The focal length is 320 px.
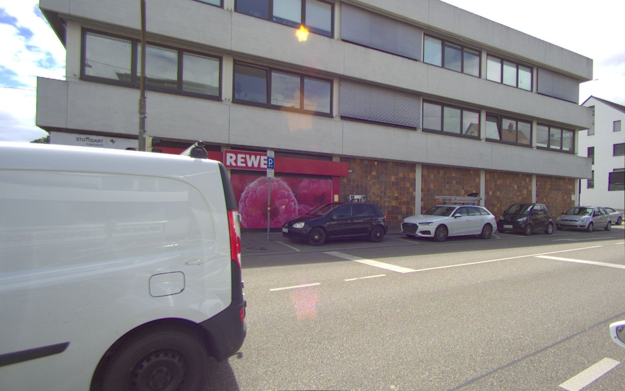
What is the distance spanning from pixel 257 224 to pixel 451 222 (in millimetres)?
12143

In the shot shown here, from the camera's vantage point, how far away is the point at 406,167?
17.6 metres

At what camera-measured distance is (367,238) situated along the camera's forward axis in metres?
12.2

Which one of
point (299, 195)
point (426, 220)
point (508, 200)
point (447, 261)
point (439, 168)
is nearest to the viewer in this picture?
point (447, 261)

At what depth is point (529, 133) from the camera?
22359 mm

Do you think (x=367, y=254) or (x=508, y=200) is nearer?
(x=367, y=254)

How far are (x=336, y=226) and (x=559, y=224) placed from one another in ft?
53.3

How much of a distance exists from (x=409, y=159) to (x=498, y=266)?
35.7 feet

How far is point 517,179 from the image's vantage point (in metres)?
21.7

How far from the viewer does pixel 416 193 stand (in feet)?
58.6

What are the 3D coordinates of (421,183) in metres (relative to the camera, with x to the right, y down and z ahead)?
(6.00, -0.77, 18.03)

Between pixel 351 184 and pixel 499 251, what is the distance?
766cm

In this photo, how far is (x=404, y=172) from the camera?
57.3 feet

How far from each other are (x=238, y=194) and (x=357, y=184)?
1396 centimetres

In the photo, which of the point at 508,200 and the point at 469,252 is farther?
the point at 508,200

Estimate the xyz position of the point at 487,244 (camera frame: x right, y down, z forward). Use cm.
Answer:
(616, 160, 1145)

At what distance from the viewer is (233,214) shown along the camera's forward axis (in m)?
2.38

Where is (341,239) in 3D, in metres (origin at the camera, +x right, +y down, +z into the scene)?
(0.99, 1.48, 11.84)

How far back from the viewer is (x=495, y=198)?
20.8 m

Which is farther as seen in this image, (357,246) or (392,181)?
(392,181)

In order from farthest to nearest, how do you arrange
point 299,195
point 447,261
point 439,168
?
point 439,168 → point 299,195 → point 447,261

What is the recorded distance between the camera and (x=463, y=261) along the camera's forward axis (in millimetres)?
7980

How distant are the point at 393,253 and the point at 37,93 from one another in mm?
12117
